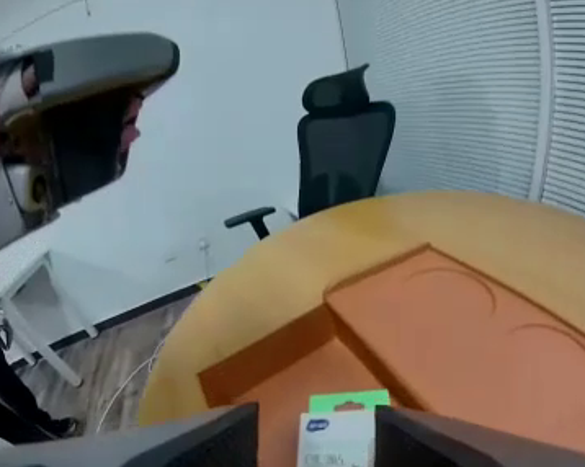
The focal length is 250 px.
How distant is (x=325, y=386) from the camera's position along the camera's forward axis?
0.189m

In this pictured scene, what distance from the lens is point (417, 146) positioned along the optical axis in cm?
110.1

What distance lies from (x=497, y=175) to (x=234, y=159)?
4.686 ft

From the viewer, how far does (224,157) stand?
159.6cm

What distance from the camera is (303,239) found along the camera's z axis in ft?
1.655

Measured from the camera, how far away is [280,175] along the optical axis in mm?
1724

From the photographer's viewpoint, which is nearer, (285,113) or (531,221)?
(531,221)

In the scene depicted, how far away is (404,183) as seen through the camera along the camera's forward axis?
1.264 m

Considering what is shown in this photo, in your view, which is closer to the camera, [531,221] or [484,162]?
[531,221]

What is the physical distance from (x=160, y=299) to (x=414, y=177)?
191.2 centimetres

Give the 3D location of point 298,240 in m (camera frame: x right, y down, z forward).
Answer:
(0.011, 0.014, 0.504)

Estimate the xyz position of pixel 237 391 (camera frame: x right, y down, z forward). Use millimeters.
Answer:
(-56, 146, 201)

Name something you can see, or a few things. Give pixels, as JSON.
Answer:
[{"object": "open orange container", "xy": [492, 342]}]

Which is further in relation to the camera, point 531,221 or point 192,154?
point 192,154

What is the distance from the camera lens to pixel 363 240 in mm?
442

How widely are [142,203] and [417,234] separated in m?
1.655

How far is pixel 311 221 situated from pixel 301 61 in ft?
4.568

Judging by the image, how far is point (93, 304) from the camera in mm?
1639
